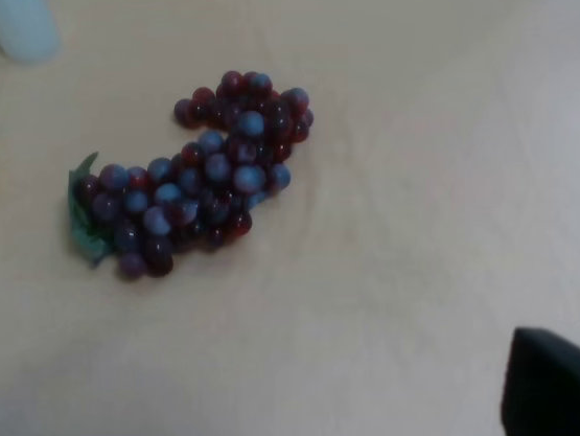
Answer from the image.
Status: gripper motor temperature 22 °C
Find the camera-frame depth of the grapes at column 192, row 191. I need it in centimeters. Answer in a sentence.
The grapes at column 192, row 191 lie at roughly 41.4 cm from the camera.
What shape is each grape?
Round, like a small ball
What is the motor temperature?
22 °C
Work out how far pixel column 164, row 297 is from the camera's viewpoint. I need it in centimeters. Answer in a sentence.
From where the picture was taken, pixel column 164, row 297 is about 41.8 cm away.
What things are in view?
A bunch of grapes with a green leaf, a pale tan surface, part of a light blue object and a dark shape at the edge.
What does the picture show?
A bunch of dark red and bluish-purple grapes lies on a pale tan surface, with a dark shape at the lower right edge and a light blue object at the top left.
